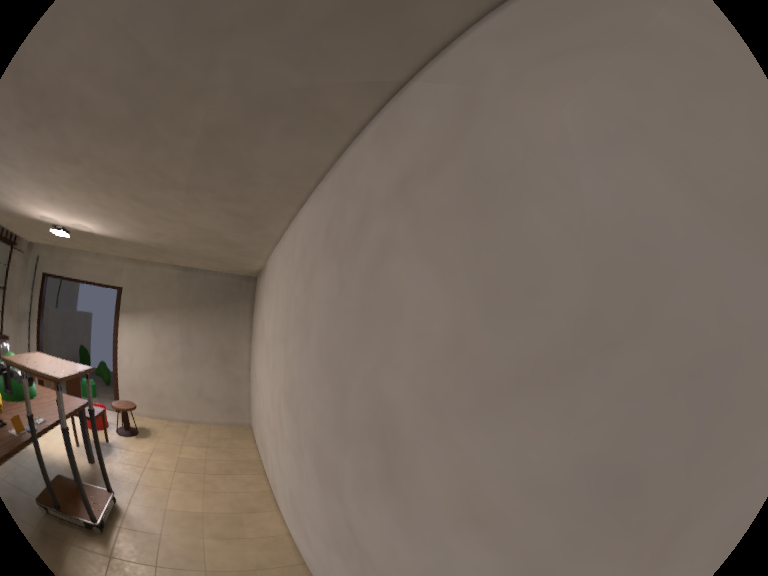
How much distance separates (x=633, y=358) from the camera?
0.214m

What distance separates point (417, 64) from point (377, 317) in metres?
0.875

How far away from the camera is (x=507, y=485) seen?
12.53 inches

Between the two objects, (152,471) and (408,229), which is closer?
(408,229)

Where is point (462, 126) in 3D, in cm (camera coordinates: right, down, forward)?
(18.6, -38.3, 52.5)

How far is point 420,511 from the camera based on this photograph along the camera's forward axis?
0.460 m

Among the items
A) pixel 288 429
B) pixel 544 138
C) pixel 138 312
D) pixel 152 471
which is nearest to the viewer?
pixel 544 138

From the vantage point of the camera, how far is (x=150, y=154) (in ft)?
3.197

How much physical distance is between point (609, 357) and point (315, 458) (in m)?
1.243

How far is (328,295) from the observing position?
1088 mm

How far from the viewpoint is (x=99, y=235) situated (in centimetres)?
199.3

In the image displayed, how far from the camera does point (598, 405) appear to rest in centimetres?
24.1

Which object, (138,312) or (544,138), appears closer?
(544,138)

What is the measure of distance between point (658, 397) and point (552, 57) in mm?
608

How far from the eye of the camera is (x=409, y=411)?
1.845 feet

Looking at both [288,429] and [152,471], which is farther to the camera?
[152,471]

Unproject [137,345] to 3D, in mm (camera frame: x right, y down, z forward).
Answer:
(-4247, 991, 3046)

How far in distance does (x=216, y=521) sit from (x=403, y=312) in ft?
8.822

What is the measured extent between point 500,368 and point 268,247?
2891 millimetres

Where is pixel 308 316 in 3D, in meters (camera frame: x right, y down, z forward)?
(-0.385, 0.145, 1.302)

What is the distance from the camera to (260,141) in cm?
108.5

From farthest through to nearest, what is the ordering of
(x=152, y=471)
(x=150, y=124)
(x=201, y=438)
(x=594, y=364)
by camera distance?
(x=201, y=438), (x=152, y=471), (x=150, y=124), (x=594, y=364)

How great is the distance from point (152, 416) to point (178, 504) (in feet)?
8.653
